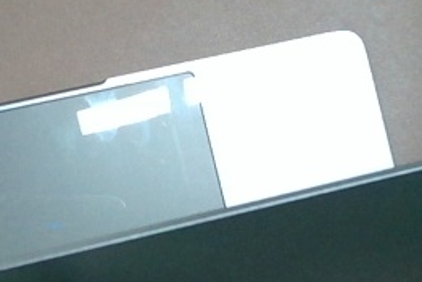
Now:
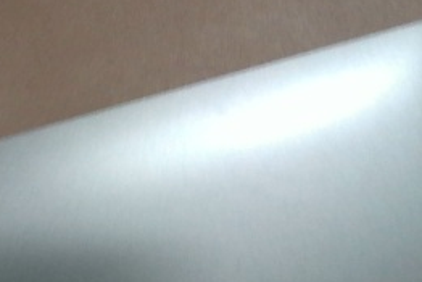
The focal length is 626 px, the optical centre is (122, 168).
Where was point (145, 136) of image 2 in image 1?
[90, 114]
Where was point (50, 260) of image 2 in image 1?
[4, 212]
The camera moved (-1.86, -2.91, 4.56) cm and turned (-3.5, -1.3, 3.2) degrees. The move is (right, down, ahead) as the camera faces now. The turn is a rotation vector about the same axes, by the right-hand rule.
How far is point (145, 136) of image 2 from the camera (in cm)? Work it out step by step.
In image 1: (90, 114)
Lens distortion: small
Corrected for the turn = (90, 114) rotated by (3.5, 1.3, -3.2) degrees = (100, 77)
Parallax in y = 77 - 136 = -59 px
Pixels from centre = 77 - 168 = -91 px
Depth = (focal length * move down - pixels from centre * move ahead) / parallax = (626 * (-2.91) - (-91) * 4.56) / (-59) = (-1821.66 - (-414.96)) / (-59) = -1406.7 / (-59) = 23.8 cm
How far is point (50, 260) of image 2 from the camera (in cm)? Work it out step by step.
In image 1: (4, 212)
Lens distortion: small
Corrected for the turn = (4, 212) rotated by (3.5, 1.3, -3.2) degrees = (20, 180)
Parallax in y = 180 - 260 = -80 px
Pixels from centre = 180 - 168 = 12 px
Depth = (focal length * move down - pixels from centre * move ahead) / parallax = (626 * (-2.91) - 12 * 4.56) / (-80) = (-1821.66 - 54.72) / (-80) = -1876.38 / (-80) = 23.5 cm
